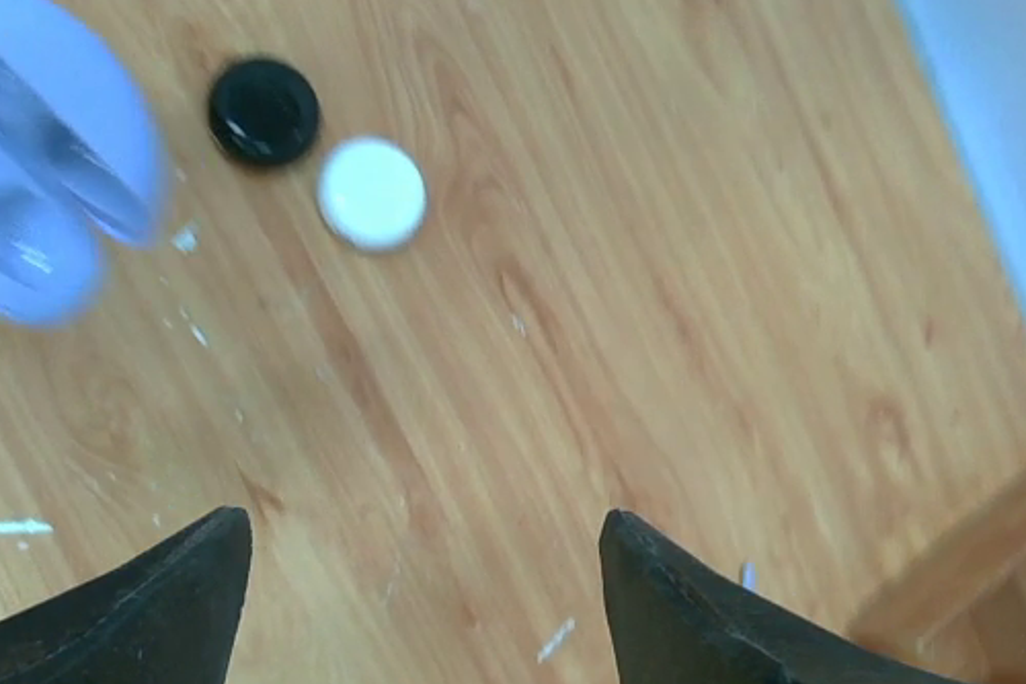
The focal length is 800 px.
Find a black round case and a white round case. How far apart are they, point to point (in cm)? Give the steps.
Black round case: pixel (263, 109), depth ≈ 34.0 cm
White round case: pixel (372, 192), depth ≈ 35.4 cm
Difference in the image plane ≈ 5.5 cm
Depth difference = 35.4 − 34.0 = 1.4 cm
Total distance = √(difference in the image plane² + depth difference²) = √(5.5² + 1.4²) = 5.7 cm
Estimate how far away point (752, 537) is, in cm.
44.1
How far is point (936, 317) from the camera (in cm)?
50.9
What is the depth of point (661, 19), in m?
0.45
